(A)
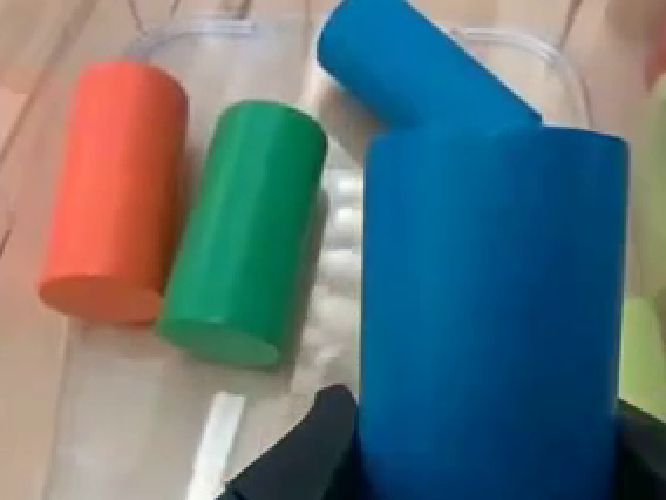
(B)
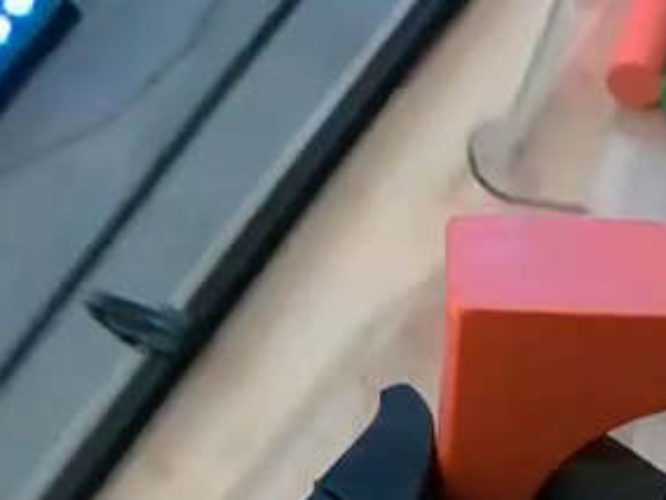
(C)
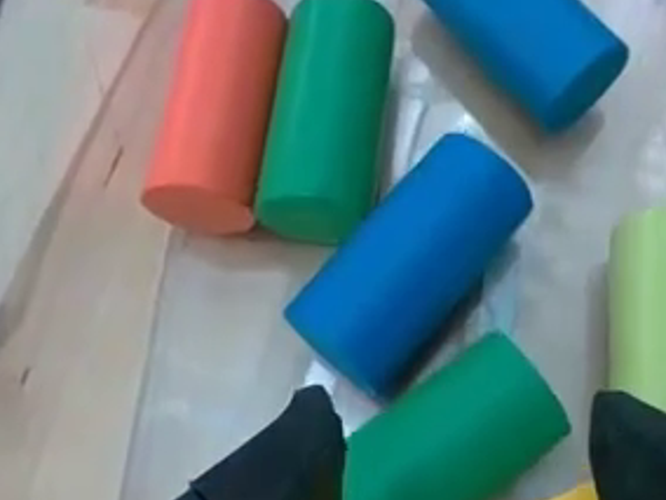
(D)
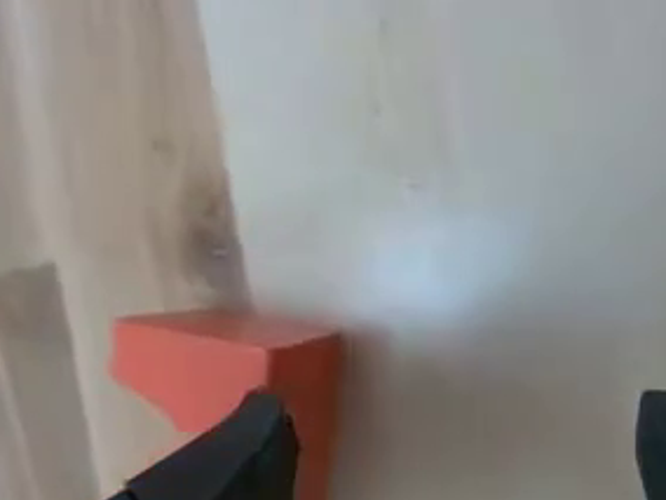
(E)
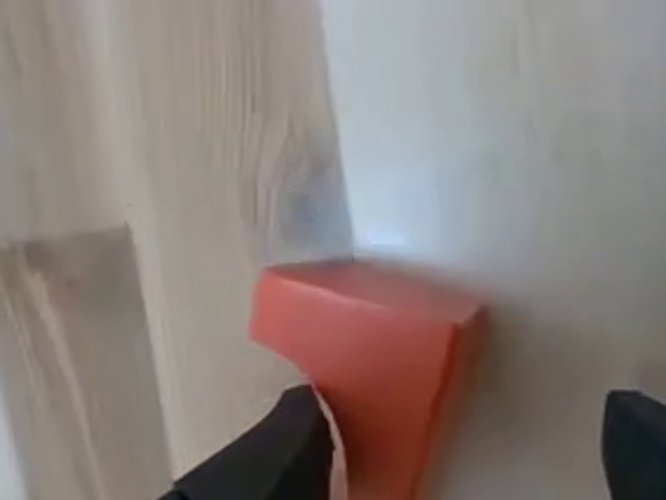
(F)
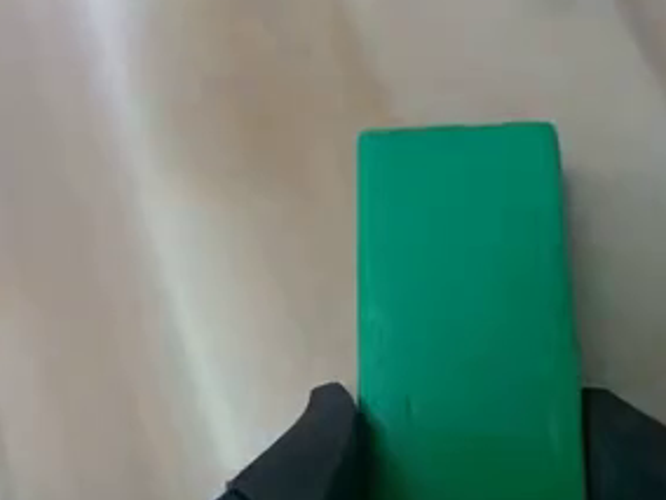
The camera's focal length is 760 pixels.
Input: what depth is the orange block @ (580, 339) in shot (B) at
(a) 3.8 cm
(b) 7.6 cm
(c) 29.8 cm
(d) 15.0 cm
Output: b
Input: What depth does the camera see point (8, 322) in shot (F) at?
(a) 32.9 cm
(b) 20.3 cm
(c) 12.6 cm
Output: c
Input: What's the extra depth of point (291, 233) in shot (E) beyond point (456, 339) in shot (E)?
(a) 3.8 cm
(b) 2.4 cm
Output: a
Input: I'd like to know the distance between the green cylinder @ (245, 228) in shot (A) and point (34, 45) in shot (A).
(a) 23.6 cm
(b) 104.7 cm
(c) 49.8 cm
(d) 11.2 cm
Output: d
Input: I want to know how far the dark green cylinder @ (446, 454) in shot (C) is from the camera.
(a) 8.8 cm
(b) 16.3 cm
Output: b
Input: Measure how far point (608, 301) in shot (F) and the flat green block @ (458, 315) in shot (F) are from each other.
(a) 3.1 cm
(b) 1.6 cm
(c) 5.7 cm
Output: a
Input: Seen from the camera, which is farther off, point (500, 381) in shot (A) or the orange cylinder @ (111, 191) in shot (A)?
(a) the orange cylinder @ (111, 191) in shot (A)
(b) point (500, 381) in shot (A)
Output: a
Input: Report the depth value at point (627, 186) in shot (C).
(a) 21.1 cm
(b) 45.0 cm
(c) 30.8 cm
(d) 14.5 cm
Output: a
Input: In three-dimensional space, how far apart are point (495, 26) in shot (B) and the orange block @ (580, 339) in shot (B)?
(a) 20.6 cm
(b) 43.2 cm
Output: b
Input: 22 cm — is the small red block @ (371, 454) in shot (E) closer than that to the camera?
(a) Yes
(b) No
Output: a
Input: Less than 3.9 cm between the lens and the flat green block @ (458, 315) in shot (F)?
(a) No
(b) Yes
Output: a
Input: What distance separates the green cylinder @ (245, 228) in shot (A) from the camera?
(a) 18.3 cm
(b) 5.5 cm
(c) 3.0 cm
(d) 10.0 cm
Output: a
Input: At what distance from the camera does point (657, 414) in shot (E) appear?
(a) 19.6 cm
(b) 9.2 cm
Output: b
